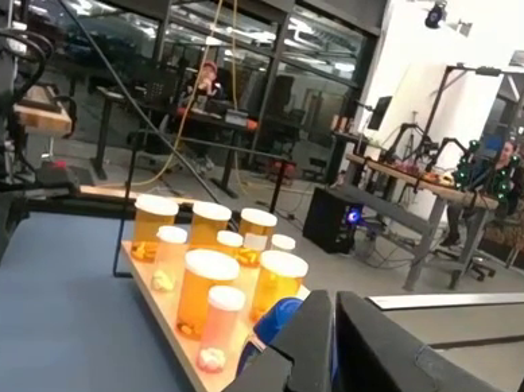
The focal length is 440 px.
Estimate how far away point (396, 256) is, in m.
4.144
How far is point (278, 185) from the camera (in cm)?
459.1
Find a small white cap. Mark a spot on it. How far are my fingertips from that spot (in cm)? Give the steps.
Where the fingertips would meet: pixel (343, 314), depth ~ 10.9 cm
Small white cap: pixel (155, 204), depth ~ 47.2 cm
Forward = object depth - fingertip depth = 47.2 - 10.9 = 36.3 cm
Right of the fingertips ~ -16.7 cm
Down from the fingertips ~ -5.7 cm
Total distance = sqrt(forward**2 + right**2 + down**2) = sqrt(36.3**2 + (-16.7)**2 + (-5.7)**2) = 40.4 cm
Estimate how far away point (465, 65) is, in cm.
400.8
